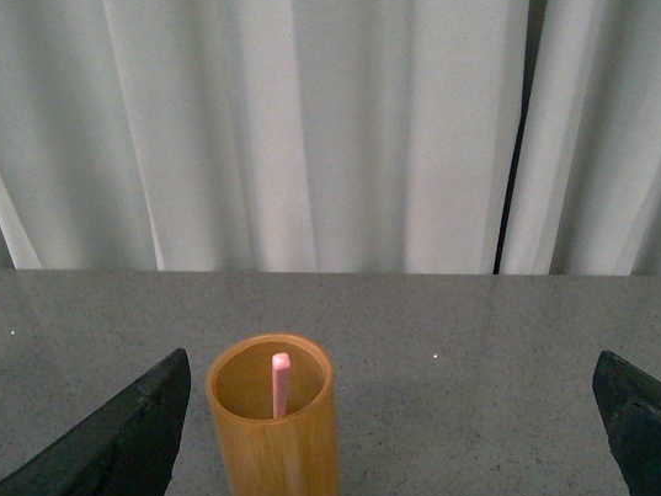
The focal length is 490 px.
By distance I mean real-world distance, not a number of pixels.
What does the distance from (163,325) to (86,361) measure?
87 mm

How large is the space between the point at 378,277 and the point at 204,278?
0.761 feet

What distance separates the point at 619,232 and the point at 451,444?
0.381 meters

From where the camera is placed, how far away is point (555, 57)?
0.509 metres

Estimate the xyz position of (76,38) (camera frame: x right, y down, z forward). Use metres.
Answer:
(-0.284, -0.235, 0.554)

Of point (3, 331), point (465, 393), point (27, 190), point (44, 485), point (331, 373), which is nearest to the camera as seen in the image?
point (44, 485)

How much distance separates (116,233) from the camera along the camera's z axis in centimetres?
69.8

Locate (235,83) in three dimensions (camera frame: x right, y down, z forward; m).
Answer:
(-0.106, -0.185, 0.552)

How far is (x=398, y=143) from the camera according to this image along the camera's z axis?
0.589 m

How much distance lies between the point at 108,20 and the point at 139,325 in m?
0.329

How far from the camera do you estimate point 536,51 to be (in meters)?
0.540

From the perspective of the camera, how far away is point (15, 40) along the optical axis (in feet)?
1.762

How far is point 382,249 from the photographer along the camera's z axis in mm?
670

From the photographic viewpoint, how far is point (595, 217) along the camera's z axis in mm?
619

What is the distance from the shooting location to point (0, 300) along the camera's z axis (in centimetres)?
62.9

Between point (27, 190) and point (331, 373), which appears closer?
point (331, 373)

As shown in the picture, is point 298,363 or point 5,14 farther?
point 5,14

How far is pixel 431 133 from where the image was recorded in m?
0.557

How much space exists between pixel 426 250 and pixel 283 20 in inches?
12.80

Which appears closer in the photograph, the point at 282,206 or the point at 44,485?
the point at 44,485

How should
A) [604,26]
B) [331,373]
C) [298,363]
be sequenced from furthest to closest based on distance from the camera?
[604,26], [298,363], [331,373]

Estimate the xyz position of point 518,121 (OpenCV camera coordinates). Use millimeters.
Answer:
(218, -147, 562)

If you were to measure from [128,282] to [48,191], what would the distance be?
151mm
